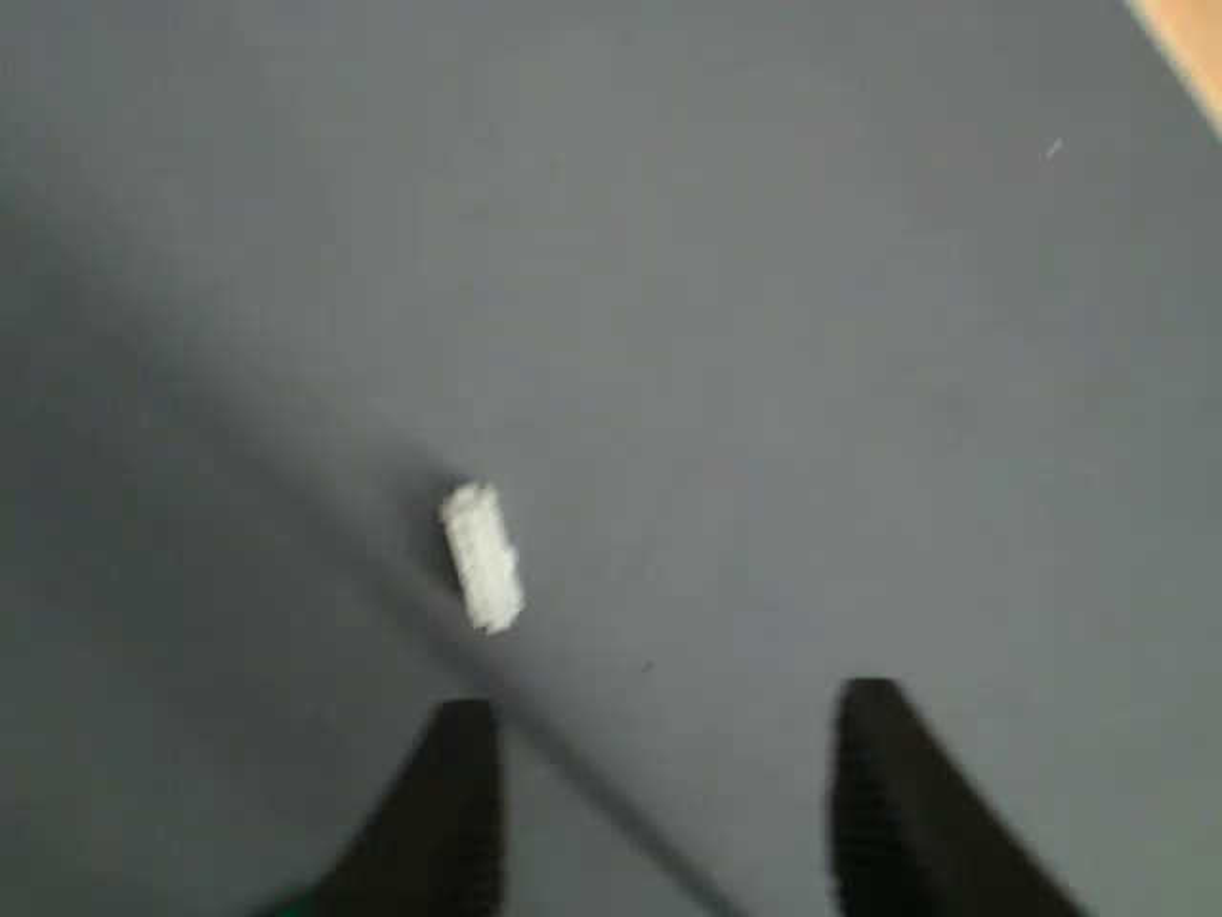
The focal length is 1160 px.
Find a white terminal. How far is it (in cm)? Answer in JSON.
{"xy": [485, 558], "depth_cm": 23.9}
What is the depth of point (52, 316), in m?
0.238
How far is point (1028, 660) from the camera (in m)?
0.288
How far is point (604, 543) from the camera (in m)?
0.265
